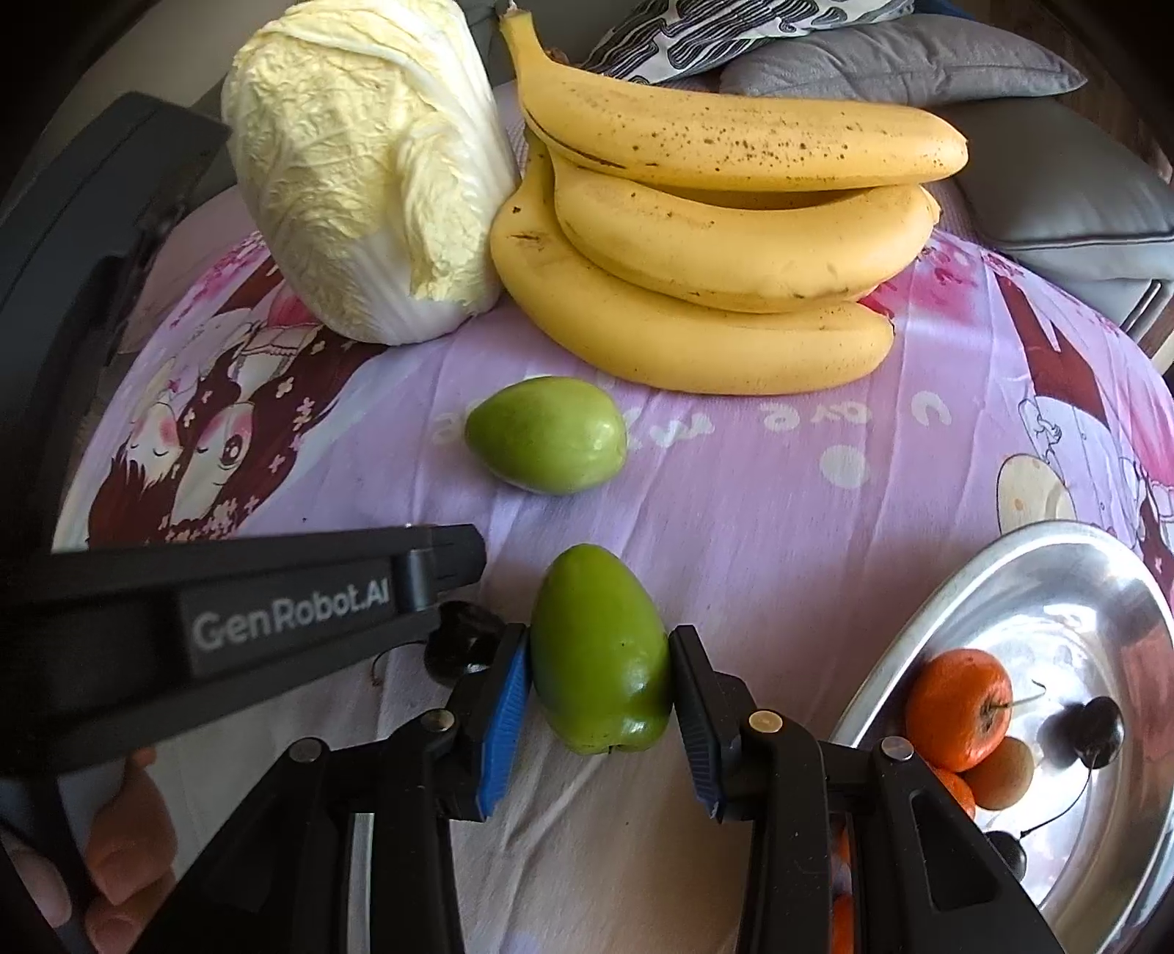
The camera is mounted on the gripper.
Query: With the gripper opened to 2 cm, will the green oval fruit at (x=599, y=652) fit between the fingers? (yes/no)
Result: No
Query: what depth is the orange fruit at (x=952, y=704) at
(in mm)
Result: I'd say 85 mm.
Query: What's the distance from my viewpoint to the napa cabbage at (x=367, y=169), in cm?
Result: Depth: 9.3 cm.
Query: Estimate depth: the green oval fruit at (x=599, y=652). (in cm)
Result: Its depth is about 9.8 cm.
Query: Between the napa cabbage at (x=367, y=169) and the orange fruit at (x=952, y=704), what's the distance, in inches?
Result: They're about 8.9 in apart.
